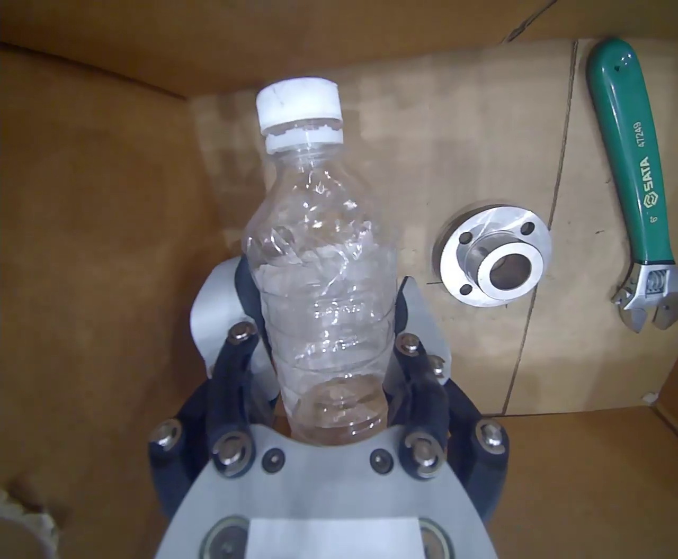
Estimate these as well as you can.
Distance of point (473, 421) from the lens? approx. 7.2 centimeters
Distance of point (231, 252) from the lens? approx. 15.4 centimeters
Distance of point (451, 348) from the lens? approx. 16.1 centimeters
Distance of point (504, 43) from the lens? approx. 9.9 centimeters
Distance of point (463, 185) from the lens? approx. 12.4 centimeters
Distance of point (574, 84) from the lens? approx. 10.1 centimeters
